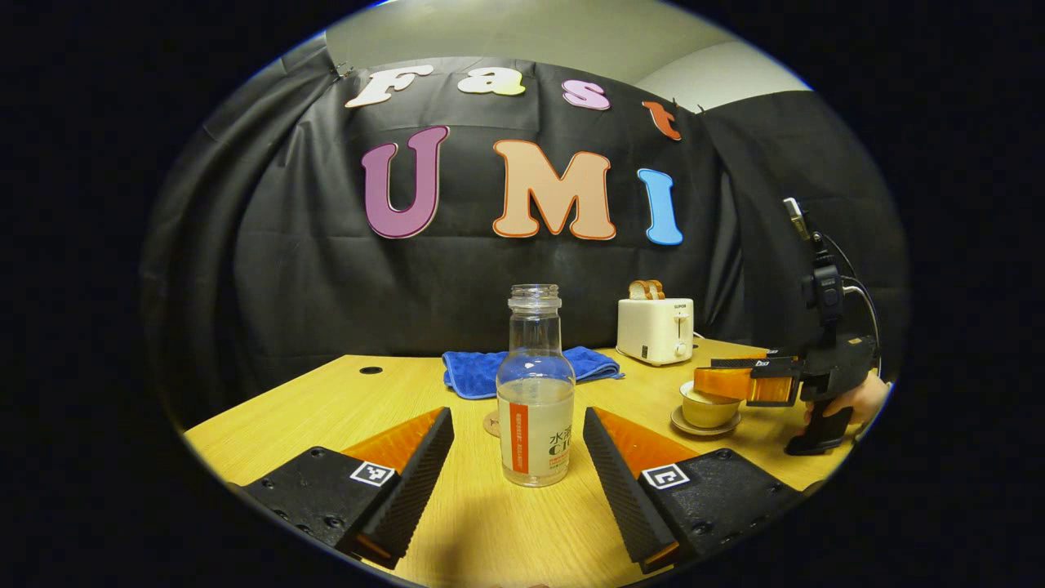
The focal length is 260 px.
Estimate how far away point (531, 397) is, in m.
0.162
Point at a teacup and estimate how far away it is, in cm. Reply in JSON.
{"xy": [708, 408], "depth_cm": 19.2}
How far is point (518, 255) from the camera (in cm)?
62.1
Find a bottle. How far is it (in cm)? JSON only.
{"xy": [535, 393], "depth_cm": 16.2}
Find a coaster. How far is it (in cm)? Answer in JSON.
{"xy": [491, 424], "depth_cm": 28.5}
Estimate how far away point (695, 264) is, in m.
0.684
